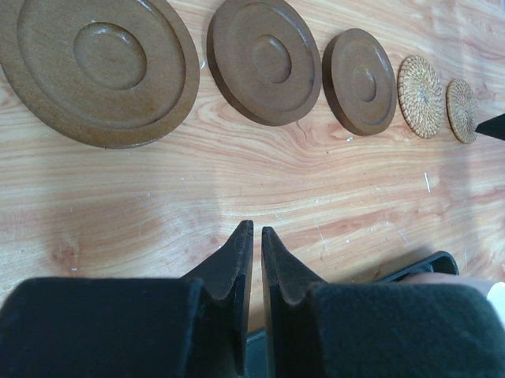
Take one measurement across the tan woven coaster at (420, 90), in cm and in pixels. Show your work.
Real size ≈ 10.7 cm
Edge pixels: (418, 56), (423, 137)
Size in pixels = sqrt((423 - 418)^2 + (137 - 56)^2) = 81 px
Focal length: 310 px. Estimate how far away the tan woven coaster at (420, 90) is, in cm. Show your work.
Depth = focal length * real size / size in pixels = 310 * 10.7 / 81 = 41.0 cm
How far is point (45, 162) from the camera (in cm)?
16.7
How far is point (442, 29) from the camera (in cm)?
44.7
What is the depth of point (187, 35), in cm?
20.7
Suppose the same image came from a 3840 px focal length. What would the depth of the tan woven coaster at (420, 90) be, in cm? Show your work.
Depth = focal length * real size / size in pixels = 3840 * 10.7 / 81 = 507.3 cm
